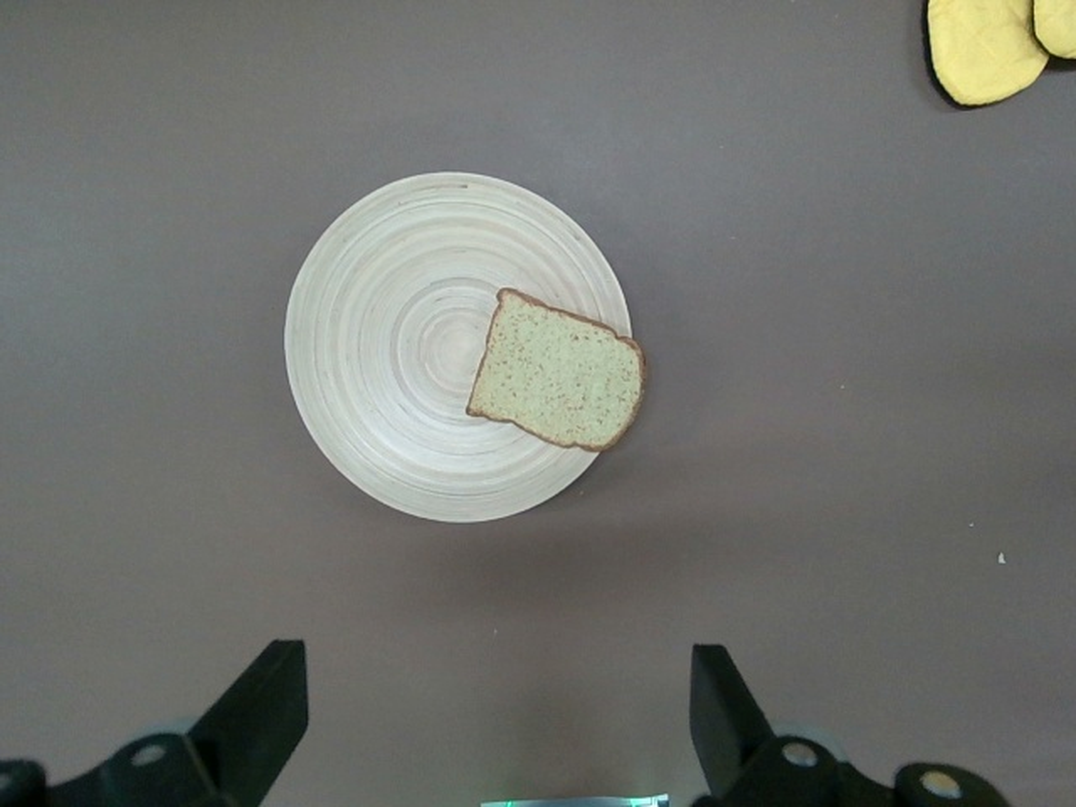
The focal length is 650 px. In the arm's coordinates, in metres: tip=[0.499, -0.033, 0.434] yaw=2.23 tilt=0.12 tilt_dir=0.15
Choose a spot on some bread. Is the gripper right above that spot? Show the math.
Bread: at (559, 374)
Spot straight below the gripper: (558, 395)
Error right in the image ≈ 0.001 m
Error up in the image ≈ 0.018 m
Image right, in the arm's axes = (cos(yaw), sin(yaw)) = (cos(2.23), sin(2.23)) = (-0.612, 0.790)
Image up, in the arm's axes = (-sin(yaw), cos(yaw)) = (-0.790, -0.612)
Move = error right · image right + error up · image up = 0.001 · (-0.612, 0.790) + 0.018 · (-0.790, -0.612) = (-0.015, -0.010) m
New position = tip + move = (0.499, -0.033) + (-0.015, -0.010) = (0.484, -0.043) m
Length of the move = √((-0.015)² + (-0.010)²) = 0.018 m
Lined up (within 0.02 m)? 0.018 < 0.02, so yes
